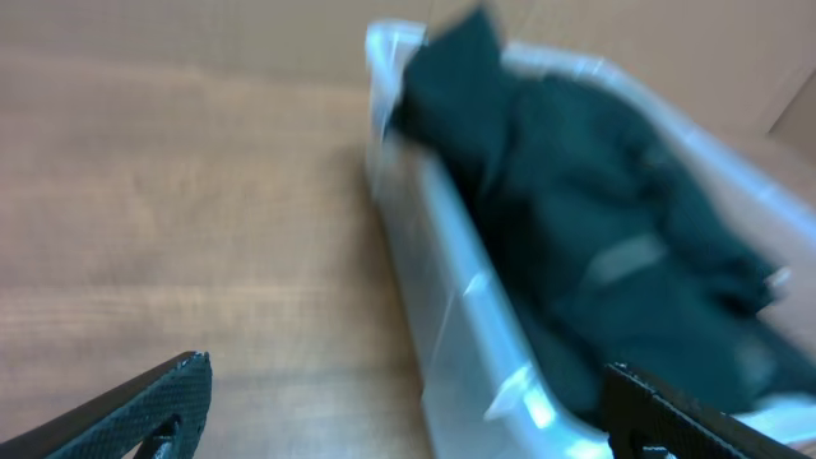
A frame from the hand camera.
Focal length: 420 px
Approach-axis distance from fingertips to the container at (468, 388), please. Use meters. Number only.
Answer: 0.07
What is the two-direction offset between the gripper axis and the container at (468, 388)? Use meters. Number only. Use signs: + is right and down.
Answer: [0.03, 0.07]
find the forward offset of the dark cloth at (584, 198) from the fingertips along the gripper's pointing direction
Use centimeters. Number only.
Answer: 11
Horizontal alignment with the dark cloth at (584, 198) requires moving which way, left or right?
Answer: right
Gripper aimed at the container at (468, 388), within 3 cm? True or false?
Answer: false
